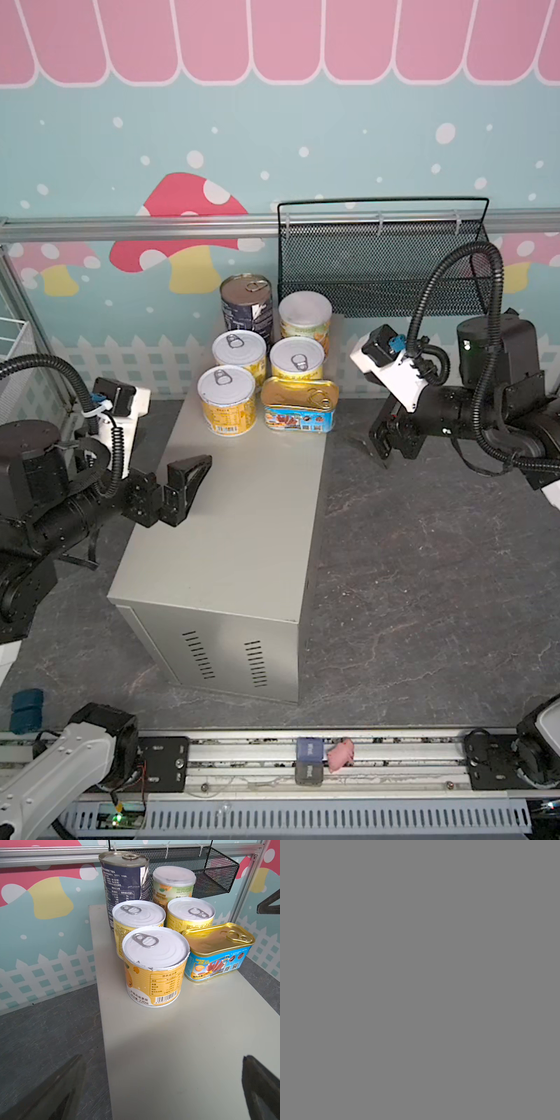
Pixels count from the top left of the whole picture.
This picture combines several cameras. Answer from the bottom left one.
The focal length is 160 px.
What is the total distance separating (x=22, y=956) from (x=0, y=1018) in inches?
8.52

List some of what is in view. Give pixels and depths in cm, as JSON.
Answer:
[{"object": "cans", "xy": [154, 965], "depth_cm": 15.7}]

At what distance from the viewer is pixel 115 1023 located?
7.23 inches

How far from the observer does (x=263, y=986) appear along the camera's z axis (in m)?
0.655

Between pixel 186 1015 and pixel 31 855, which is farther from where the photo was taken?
pixel 31 855

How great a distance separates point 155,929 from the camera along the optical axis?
0.200 meters

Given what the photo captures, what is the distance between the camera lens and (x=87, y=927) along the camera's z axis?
582mm

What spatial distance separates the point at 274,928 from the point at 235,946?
28.35 inches

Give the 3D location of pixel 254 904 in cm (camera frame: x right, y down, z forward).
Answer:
(58.2, -36.0, 71.6)

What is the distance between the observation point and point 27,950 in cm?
55.9

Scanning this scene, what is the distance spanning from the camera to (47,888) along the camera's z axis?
47.4cm

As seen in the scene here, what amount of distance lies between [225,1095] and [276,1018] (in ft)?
0.377

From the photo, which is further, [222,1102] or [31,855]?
[31,855]

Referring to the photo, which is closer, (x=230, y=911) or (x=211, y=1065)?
(x=211, y=1065)

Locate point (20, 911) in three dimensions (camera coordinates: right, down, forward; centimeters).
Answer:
(-32.3, -17.8, 48.7)

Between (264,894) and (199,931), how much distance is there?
738 mm

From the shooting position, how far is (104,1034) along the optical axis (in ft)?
0.578

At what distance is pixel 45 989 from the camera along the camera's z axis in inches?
26.51
